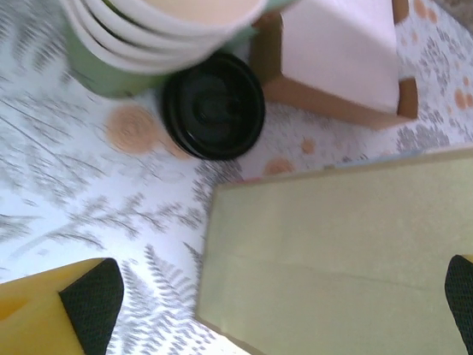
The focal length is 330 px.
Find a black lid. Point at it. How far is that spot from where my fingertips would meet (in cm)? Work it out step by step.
Where the fingertips would meet: at (283, 272), depth ≈ 9.4 cm
Black lid: at (214, 109), depth ≈ 28.6 cm
Forward = object depth − fingertip depth = 28.6 − 9.4 = 19.2 cm
Right of the fingertips ≈ -5.5 cm
Down from the fingertips ≈ -7.0 cm
Straight-line distance = √(forward² + right² + down²) = √(19.2² + (-5.5)² + (-7.0)²) = 21.2 cm
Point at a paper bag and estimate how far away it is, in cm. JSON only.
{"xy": [326, 263], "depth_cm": 18.3}
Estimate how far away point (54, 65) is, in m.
0.24
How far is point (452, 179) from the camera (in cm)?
14.3
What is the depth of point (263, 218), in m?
0.23
